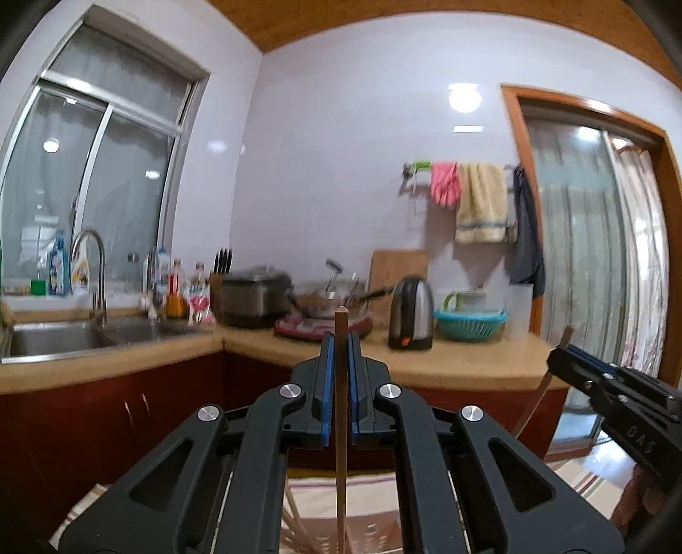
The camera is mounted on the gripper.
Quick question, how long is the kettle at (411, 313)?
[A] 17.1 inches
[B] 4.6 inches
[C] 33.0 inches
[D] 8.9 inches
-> [D]
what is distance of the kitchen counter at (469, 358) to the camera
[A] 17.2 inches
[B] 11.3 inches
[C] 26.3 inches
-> [C]
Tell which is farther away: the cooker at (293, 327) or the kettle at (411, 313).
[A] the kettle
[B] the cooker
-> [B]
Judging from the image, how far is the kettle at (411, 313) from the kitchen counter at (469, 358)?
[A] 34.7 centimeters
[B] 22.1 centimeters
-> [B]
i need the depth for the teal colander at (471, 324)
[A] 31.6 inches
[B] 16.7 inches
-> [A]
